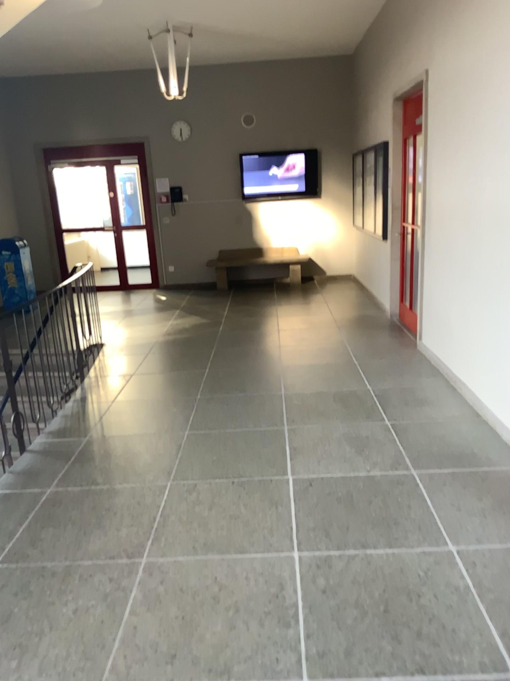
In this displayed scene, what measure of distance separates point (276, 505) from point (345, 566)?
0.58 m

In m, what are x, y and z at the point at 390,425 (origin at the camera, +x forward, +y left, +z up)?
(3.77, -0.90, -0.58)

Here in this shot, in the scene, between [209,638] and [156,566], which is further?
[156,566]

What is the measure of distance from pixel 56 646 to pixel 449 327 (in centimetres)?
350

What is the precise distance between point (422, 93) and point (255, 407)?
3035mm

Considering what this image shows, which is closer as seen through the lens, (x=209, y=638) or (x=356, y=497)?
(x=209, y=638)

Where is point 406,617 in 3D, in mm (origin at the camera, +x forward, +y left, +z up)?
(2125, -569, -1053)

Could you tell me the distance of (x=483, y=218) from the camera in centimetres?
368

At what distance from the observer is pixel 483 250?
372 centimetres

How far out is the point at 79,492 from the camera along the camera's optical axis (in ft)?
10.4

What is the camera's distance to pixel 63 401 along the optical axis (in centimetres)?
438

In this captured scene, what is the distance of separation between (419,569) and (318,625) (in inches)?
21.0

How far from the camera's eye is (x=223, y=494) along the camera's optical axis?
3.04 metres

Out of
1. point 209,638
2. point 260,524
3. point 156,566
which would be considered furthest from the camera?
point 260,524

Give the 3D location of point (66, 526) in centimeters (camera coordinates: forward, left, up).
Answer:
(284, 96, -95)

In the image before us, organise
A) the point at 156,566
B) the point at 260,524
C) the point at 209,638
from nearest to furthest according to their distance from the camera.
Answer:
1. the point at 209,638
2. the point at 156,566
3. the point at 260,524

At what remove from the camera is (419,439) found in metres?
3.54

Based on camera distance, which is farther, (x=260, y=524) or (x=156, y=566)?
(x=260, y=524)

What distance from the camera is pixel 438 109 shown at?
4.44 m

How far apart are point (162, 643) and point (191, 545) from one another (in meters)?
0.59

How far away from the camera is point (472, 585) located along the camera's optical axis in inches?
89.0

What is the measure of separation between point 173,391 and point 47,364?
1.14 m

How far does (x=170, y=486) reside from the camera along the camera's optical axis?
10.3 ft
